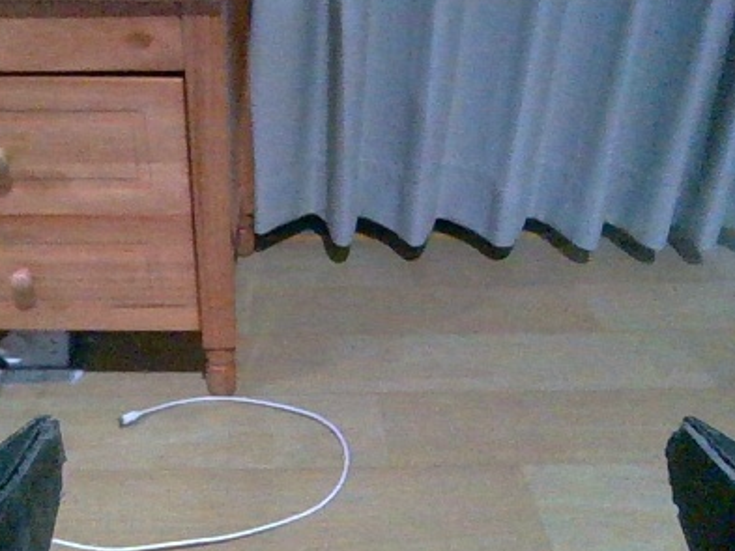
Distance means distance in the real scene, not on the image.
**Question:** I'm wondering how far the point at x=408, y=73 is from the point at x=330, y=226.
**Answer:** Around 26.0 cm.

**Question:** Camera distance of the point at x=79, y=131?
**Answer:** Around 70.7 cm.

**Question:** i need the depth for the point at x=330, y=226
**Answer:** Around 115.8 cm.

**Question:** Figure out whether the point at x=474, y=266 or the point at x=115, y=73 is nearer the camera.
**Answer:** The point at x=115, y=73.

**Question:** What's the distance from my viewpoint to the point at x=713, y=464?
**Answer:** Around 9.4 cm.

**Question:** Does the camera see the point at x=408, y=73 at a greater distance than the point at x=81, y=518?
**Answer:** Yes.

